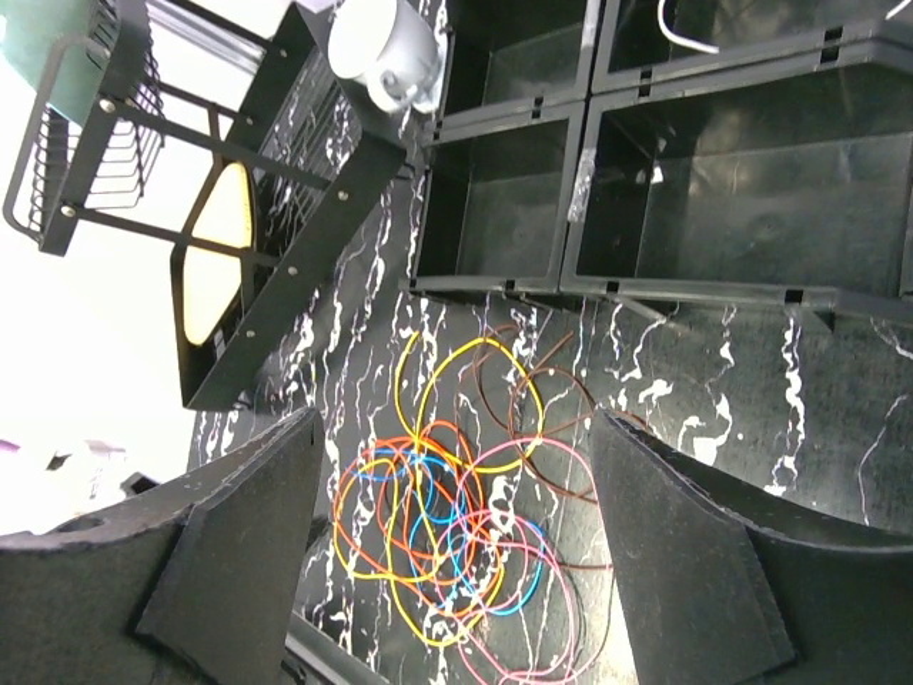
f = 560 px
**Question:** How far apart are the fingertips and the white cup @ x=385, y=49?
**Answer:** 41.0 cm.

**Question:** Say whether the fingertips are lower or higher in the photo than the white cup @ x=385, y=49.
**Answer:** Lower.

